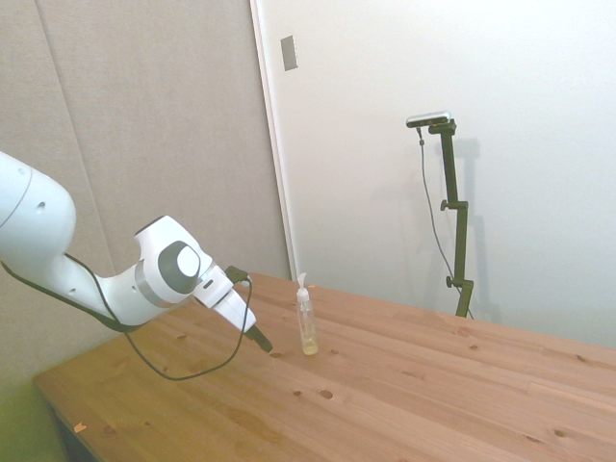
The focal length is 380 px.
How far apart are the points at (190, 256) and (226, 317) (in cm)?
13.0
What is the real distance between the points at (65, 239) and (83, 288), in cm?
13.1
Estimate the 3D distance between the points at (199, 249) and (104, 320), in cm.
19.9
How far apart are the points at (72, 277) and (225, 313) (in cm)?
25.0
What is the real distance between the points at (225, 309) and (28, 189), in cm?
36.3
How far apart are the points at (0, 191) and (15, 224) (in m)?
0.041
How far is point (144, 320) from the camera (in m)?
0.649
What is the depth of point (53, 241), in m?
0.474
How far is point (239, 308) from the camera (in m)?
0.706
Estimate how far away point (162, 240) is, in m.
0.664
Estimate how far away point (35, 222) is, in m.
0.449
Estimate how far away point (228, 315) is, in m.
0.698
